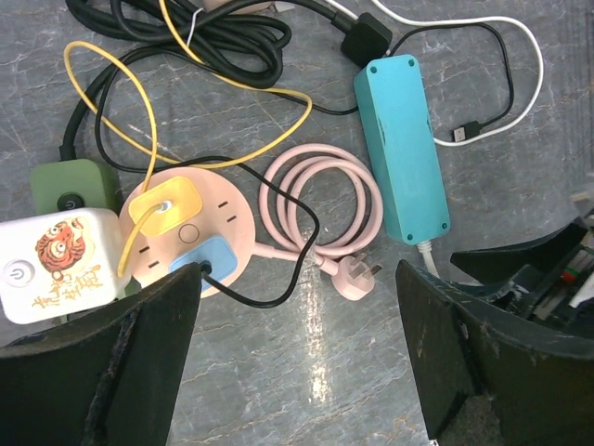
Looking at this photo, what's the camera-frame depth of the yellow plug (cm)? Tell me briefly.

About 23.0cm from the camera.

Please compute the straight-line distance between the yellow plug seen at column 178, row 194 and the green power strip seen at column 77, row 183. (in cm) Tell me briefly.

8.3cm

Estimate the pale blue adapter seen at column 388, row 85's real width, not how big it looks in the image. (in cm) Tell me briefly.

roughly 5.6cm

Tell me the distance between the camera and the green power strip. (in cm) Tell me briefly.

Approximately 25.3cm.

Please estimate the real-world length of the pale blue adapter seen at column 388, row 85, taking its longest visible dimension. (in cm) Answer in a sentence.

I'd say 15.9cm.

